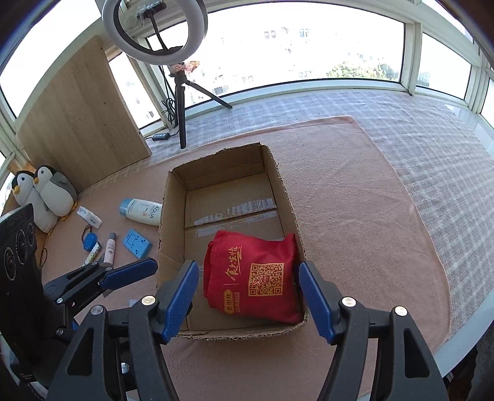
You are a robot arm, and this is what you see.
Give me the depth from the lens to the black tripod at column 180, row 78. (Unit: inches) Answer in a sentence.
The range from the camera to the black tripod at column 180, row 78 is 14 inches.

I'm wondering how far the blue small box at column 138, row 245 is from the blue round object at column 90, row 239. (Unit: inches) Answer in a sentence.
Between the blue round object at column 90, row 239 and the blue small box at column 138, row 245, the distance is 7 inches.

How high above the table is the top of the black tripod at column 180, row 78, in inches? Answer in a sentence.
The top of the black tripod at column 180, row 78 is 7 inches above the table.

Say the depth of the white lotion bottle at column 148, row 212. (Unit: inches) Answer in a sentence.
The distance between the lens and the white lotion bottle at column 148, row 212 is 12 inches.

